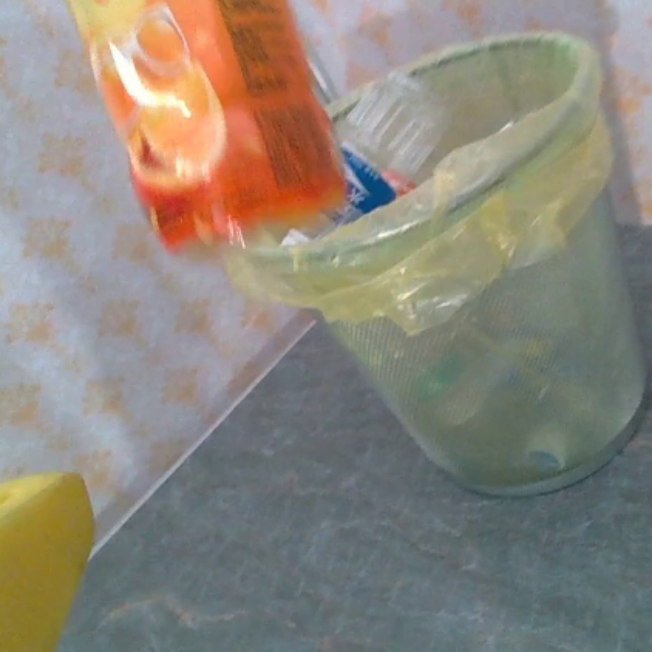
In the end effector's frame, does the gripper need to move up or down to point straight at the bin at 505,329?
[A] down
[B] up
[A] down
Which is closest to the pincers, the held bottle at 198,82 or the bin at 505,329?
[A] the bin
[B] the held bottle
[B] the held bottle
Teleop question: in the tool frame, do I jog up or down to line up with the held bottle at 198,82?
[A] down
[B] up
[B] up
